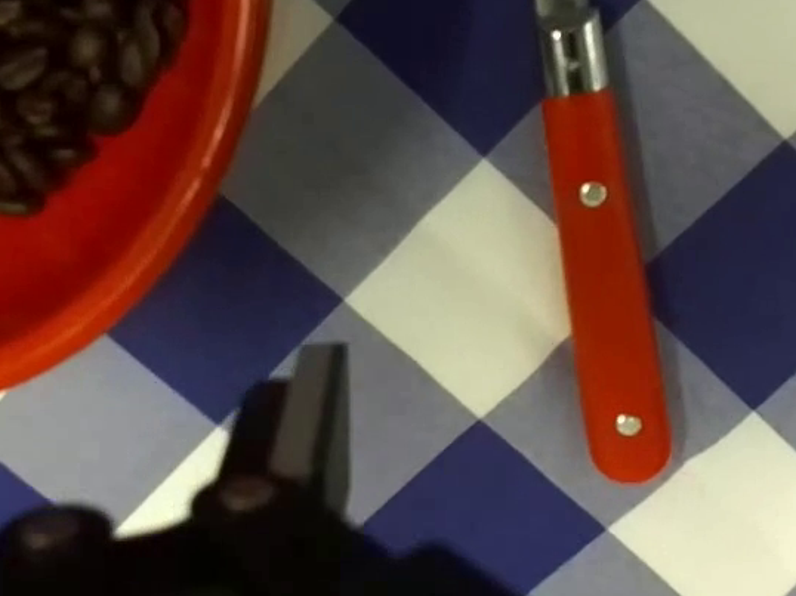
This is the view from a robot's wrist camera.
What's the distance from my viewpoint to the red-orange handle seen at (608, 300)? The estimated depth of the red-orange handle seen at (608, 300) from the camera is 21.4 cm.
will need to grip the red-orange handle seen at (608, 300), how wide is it To grasp the red-orange handle seen at (608, 300), the gripper must open about 1.6 cm.
